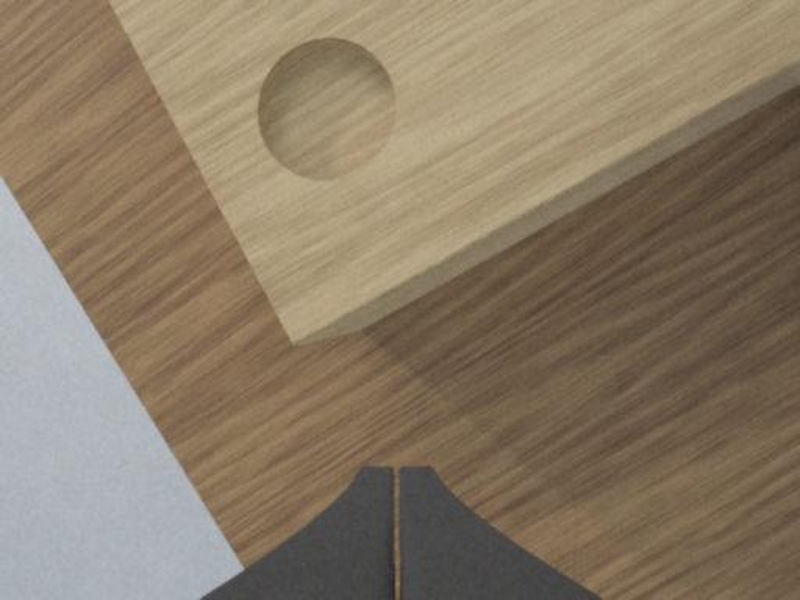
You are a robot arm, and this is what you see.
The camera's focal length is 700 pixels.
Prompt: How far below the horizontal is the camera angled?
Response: roughly 81°

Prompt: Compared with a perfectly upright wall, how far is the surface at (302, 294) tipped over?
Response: roughly 90°

